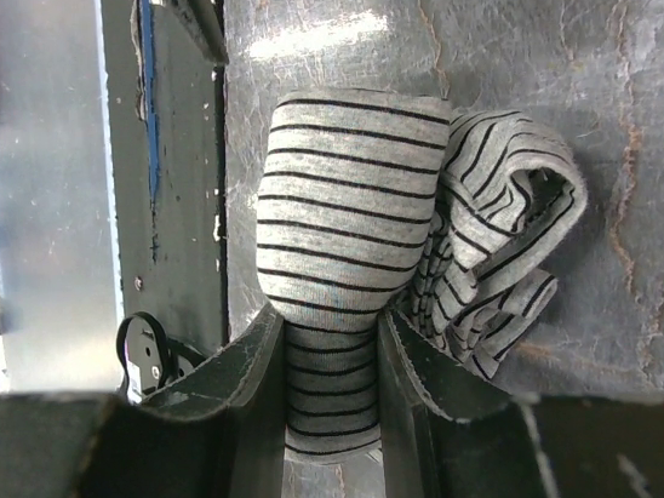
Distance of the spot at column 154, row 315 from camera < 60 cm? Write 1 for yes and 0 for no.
1
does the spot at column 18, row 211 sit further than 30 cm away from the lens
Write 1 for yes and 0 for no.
1
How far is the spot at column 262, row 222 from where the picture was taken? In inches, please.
about 5.0 in
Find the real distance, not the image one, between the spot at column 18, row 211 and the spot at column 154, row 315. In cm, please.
about 28.9 cm
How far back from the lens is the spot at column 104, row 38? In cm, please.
about 28.6 cm
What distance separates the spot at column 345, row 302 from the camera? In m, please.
about 0.116 m
